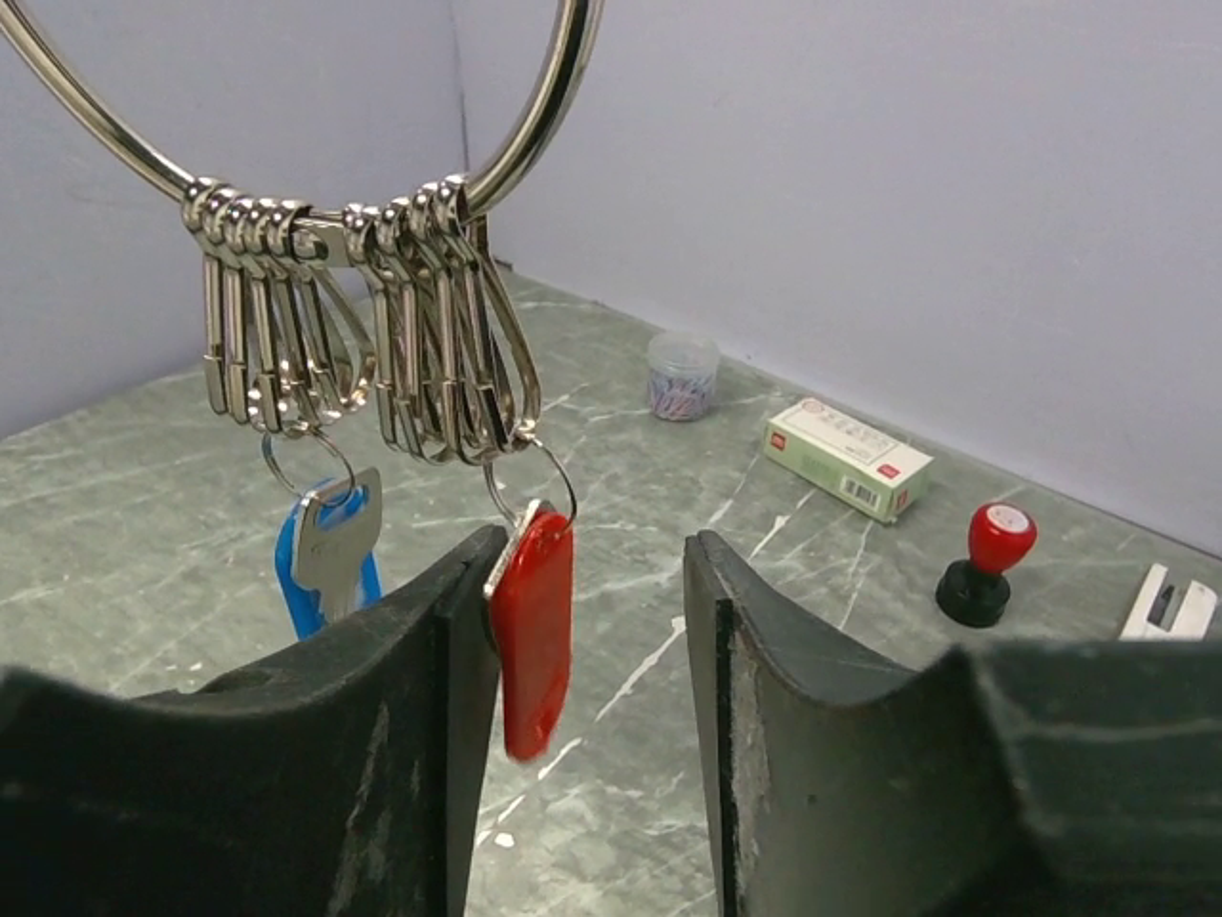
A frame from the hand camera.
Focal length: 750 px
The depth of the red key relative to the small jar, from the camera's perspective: closer.
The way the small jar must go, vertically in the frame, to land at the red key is down.
